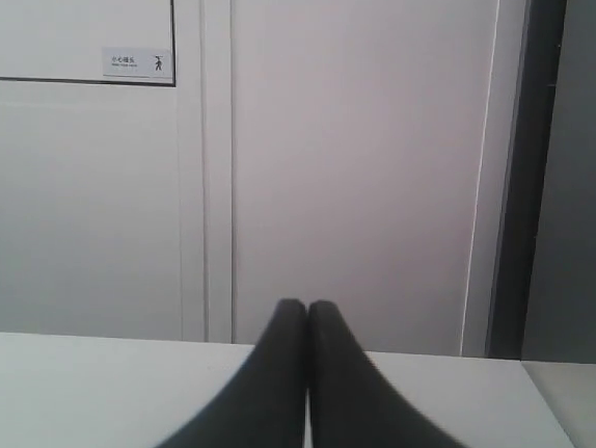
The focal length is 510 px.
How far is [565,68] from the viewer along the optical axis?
829 mm

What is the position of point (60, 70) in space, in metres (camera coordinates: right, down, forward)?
(-0.452, -0.293, 0.977)

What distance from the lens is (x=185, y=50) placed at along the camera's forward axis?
94.0cm

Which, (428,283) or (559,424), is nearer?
(559,424)

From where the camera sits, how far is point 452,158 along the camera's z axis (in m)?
0.944

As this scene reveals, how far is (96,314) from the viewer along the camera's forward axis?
112.1 centimetres

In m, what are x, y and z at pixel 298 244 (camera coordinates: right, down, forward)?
(0.001, 0.041, 1.017)

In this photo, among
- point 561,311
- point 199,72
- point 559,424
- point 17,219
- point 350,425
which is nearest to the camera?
point 350,425

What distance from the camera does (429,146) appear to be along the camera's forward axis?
0.943 metres

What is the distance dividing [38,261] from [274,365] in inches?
45.41

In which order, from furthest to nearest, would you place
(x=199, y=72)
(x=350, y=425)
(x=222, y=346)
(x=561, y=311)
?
(x=199, y=72) > (x=561, y=311) > (x=222, y=346) > (x=350, y=425)

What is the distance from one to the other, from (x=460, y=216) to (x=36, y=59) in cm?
85.8

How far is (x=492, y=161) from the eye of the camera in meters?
0.932

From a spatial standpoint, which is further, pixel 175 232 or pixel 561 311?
pixel 175 232

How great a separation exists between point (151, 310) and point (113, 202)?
24.2cm

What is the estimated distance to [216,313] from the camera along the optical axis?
3.561 feet

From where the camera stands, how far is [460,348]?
1.050 meters

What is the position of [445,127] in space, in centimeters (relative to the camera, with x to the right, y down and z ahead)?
(27.2, -17.8, 93.2)

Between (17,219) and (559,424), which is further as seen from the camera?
(17,219)

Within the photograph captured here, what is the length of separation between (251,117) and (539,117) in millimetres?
511

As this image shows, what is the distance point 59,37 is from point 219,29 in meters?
0.307

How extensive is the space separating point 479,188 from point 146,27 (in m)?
0.682

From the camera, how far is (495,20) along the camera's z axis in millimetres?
873
